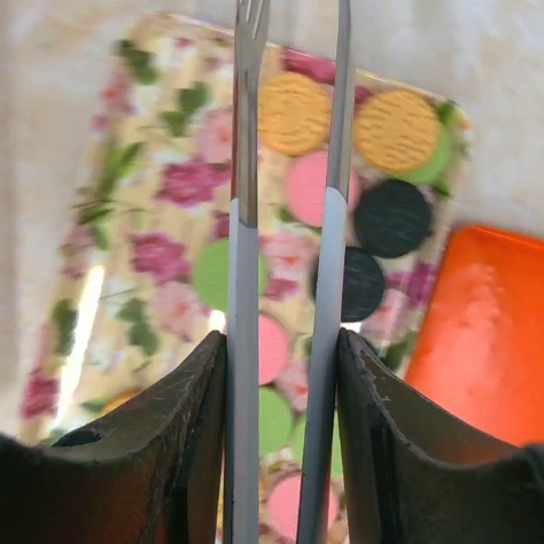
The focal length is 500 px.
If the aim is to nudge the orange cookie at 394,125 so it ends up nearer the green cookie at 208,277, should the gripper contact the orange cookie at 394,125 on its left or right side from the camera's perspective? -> Right.
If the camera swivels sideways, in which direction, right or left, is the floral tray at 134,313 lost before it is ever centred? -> Right.
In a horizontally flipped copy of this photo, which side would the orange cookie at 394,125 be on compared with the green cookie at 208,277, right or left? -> Left.
